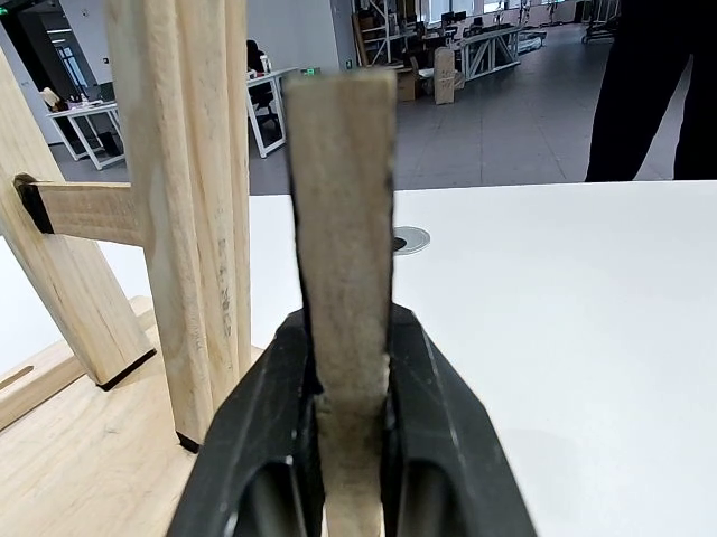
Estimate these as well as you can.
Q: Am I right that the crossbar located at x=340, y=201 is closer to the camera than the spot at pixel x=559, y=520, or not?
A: Yes.
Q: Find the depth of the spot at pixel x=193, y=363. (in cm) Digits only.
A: 13.3
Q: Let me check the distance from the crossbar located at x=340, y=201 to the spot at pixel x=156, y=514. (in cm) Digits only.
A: 16.4
